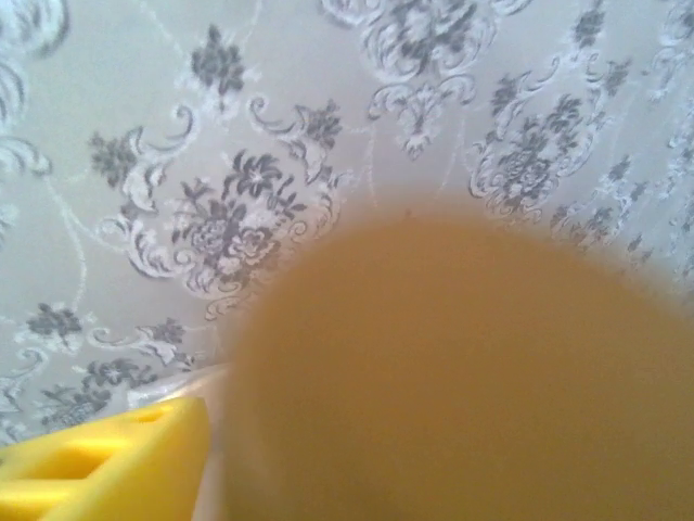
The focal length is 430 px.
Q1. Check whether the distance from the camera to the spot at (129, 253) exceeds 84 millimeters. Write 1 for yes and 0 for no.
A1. 1

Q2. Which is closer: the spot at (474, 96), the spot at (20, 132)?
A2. The spot at (20, 132)

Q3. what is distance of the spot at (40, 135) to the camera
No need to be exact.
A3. 90 millimeters

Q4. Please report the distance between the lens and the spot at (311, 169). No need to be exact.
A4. 125 millimeters

